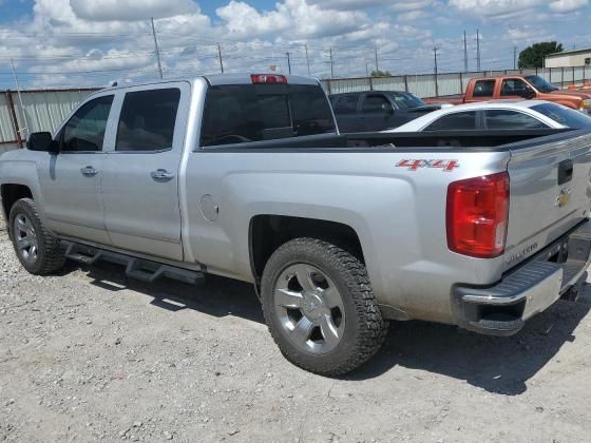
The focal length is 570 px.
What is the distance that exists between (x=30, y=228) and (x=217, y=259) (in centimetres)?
314

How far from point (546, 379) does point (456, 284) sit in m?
1.07

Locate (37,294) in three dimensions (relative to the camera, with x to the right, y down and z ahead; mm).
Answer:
(-2621, 745, 5761)

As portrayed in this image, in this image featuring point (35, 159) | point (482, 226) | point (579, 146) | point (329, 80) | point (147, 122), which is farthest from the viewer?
point (329, 80)

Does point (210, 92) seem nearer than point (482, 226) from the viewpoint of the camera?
No

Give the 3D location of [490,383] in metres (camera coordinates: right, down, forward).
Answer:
(1.19, 0.99, 3.53)

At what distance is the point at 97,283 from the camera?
19.8ft

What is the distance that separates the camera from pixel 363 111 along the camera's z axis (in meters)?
16.0

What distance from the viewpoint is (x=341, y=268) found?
11.1 feet

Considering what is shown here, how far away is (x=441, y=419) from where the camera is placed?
3.18 meters

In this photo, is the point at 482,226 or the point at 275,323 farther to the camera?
the point at 275,323

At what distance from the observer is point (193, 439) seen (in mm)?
3145

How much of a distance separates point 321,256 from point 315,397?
2.82ft

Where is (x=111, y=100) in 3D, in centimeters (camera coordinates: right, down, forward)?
(-162, -106, 500)

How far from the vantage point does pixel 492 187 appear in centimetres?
282

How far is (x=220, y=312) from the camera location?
195 inches

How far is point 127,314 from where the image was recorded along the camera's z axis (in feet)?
16.6

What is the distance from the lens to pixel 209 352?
4200mm

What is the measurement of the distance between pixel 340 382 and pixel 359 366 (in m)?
0.16

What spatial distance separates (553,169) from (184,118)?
254 cm

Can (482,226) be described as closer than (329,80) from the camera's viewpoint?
Yes

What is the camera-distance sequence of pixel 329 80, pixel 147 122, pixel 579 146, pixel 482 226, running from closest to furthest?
pixel 482 226 < pixel 579 146 < pixel 147 122 < pixel 329 80

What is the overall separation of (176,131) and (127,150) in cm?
70
